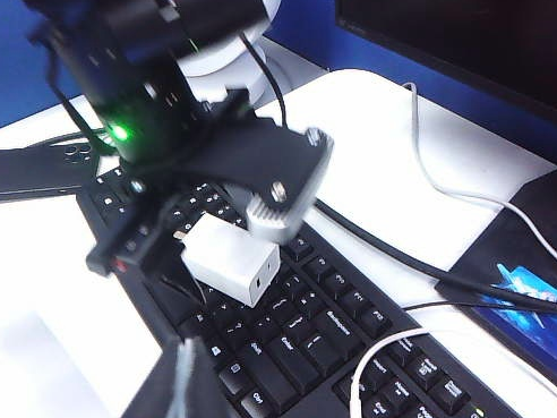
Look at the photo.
> left/right + up/down from the tool axis to the black keyboard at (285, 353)
Use centimetres. Return JSON. Use signs: + is left and down.
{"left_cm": -4.2, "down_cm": 22.7}
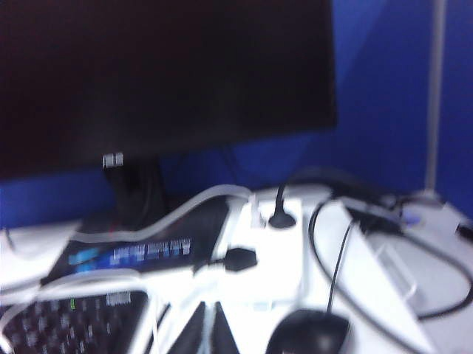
> left/right + up/down from the tool axis to the black keyboard at (91, 324)
Use centimetres. Return JSON. Use signs: + is left and down.
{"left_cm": 15.2, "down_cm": 23.9}
